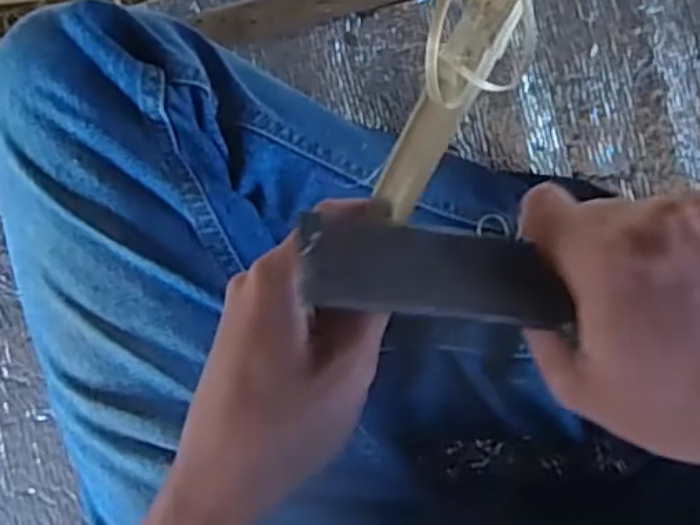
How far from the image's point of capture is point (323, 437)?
0.293m

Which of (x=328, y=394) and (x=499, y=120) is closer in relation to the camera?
(x=328, y=394)

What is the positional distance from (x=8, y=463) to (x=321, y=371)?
302 mm

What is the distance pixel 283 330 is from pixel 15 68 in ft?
0.665

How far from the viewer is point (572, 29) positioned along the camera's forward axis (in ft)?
1.716

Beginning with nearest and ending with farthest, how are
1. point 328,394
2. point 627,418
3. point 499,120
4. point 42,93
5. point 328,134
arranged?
point 627,418
point 328,394
point 42,93
point 328,134
point 499,120

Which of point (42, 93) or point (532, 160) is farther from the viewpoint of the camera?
point (532, 160)

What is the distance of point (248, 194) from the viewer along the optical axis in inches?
16.35

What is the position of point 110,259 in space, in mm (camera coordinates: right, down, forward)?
(-118, -2, 387)

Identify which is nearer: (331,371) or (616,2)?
(331,371)

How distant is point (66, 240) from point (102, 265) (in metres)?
0.022

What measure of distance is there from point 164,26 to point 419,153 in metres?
0.167

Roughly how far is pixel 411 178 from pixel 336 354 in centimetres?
7.7

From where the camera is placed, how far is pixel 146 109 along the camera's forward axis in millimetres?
379

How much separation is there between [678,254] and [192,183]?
22.7 centimetres

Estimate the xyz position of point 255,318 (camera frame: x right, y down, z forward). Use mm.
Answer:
(-35, 20, 296)

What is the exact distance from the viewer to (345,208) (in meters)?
0.325

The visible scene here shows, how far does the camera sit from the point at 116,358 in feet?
1.286

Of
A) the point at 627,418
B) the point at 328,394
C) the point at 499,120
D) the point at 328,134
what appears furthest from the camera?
the point at 499,120

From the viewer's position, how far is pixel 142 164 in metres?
0.382

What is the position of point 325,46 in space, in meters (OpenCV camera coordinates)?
(-0.017, -0.147, 0.526)

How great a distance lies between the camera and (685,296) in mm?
252

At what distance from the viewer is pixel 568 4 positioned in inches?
20.55
